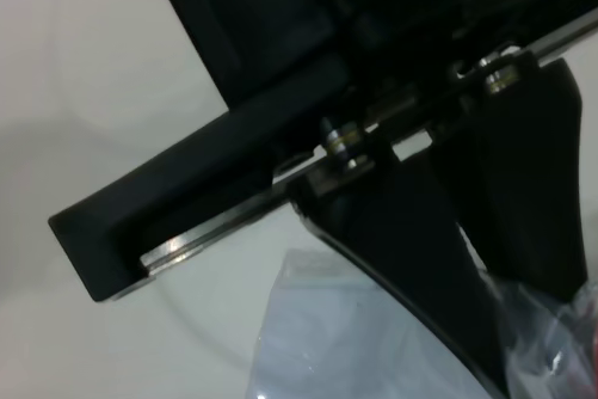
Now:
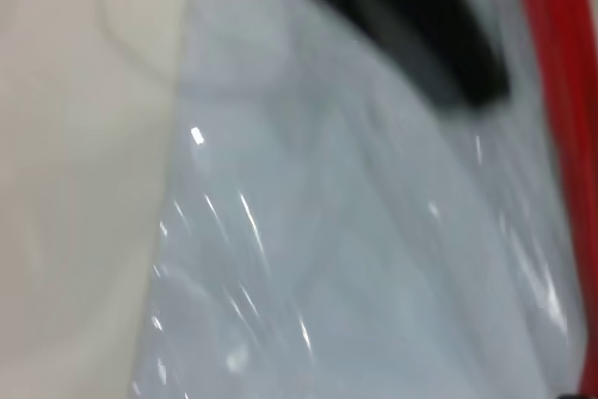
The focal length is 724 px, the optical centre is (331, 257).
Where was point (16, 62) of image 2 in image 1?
[81, 356]
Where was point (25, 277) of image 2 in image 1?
out of view
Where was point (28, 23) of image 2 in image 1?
[102, 323]
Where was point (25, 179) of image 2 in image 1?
out of view
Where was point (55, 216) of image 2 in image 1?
out of view
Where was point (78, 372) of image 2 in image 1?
out of view
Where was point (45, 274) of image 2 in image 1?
out of view
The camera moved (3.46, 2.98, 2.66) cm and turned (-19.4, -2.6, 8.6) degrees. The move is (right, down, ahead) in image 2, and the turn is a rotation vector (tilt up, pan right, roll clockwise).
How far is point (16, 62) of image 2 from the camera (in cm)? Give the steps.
Same point in image 1: (81, 356)
Lens distortion: small
With the camera's turn undone = (81, 356) rotated by (19.4, 2.6, -8.6) degrees = (116, 143)
Disparity in x = 116 - 16 = 100 px
Pixels from centre = 116 - 331 = -215 px
Depth = (focal length · move right - pixels from centre · move ahead) / disparity = (724 · 3.46 - (-215) · 2.66) / 100 = (2505.04 - (-571.9)) / 100 = 3076.94 / 100 = 30.8 cm
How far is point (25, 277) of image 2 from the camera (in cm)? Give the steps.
Same point in image 1: out of view, so can't triangulate
Depth by eye ≈ 30.4 cm
